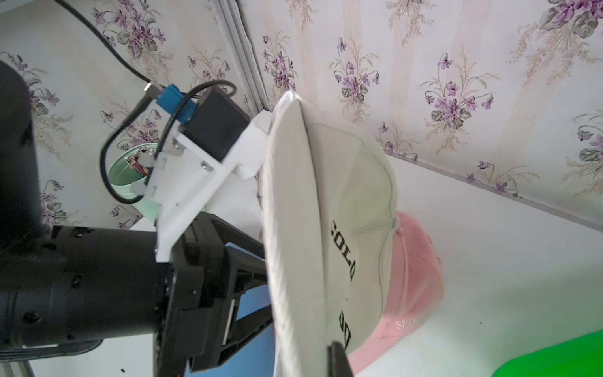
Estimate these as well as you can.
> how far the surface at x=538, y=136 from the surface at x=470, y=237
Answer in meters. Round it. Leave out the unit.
0.19
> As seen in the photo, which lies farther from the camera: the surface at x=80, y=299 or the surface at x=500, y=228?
surface at x=500, y=228
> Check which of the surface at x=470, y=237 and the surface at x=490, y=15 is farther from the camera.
surface at x=470, y=237
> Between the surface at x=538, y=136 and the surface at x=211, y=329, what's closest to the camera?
surface at x=211, y=329
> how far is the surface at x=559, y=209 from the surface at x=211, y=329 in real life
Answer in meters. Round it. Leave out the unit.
0.60
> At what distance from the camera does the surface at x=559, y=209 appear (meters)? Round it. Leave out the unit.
0.45
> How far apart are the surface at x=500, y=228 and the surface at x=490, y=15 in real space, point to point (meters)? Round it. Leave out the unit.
0.31
